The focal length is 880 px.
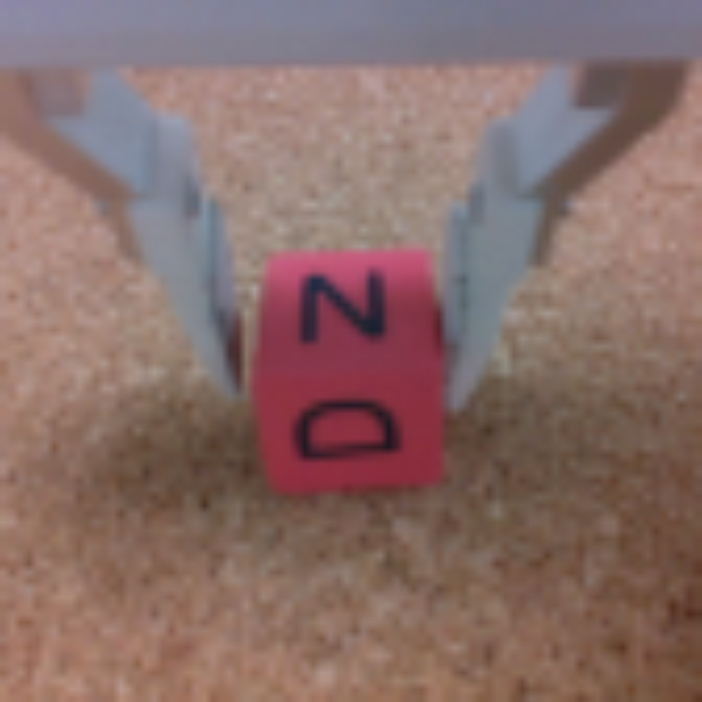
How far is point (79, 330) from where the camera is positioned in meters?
0.22

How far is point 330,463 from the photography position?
0.571 feet

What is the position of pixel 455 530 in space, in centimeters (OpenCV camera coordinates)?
(1.9, 3.5, 17.2)

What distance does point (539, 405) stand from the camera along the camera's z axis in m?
0.19

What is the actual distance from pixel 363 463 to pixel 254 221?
0.337 ft

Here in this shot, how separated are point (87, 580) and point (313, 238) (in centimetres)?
11.4

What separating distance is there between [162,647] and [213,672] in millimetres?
11

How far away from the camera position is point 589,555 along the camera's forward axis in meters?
0.17

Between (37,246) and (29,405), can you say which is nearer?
(29,405)

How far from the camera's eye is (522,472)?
18.1 centimetres

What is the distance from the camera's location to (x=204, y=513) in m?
0.18

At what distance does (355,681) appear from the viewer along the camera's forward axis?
15.1 cm

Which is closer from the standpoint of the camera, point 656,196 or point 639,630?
point 639,630

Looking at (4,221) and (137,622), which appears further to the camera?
(4,221)

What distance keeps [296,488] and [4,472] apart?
0.211 ft

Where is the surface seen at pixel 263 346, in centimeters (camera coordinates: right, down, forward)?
(-1.9, -0.1, 17.0)

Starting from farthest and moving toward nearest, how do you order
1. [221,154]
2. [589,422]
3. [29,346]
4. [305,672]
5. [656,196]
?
[221,154], [656,196], [29,346], [589,422], [305,672]

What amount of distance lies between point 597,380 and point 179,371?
0.318 feet

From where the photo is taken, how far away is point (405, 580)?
16.4cm

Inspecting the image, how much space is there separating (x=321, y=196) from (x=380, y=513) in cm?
11.6

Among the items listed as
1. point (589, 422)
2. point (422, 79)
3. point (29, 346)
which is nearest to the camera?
point (589, 422)

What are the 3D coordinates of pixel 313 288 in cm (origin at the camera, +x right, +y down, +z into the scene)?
(-0.9, -1.3, 18.0)

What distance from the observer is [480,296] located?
168 millimetres
